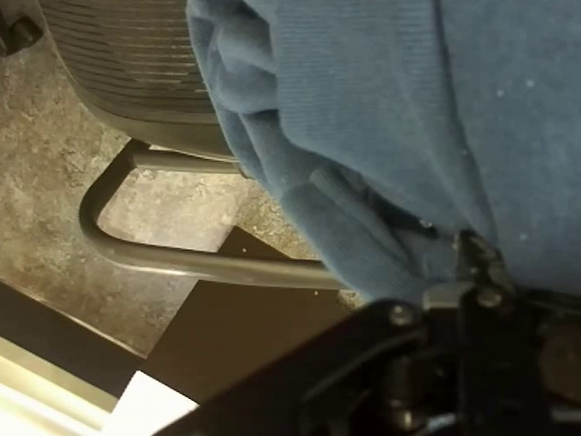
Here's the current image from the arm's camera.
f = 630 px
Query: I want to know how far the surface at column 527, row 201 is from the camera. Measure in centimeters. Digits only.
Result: 12.2
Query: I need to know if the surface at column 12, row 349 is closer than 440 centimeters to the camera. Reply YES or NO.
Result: YES
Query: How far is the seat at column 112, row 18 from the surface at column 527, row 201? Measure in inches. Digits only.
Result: 29.7
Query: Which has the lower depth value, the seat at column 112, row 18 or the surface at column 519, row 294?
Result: surface at column 519, row 294
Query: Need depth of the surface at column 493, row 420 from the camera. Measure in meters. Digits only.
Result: 0.085
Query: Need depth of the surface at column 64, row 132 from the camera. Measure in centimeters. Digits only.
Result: 151.2
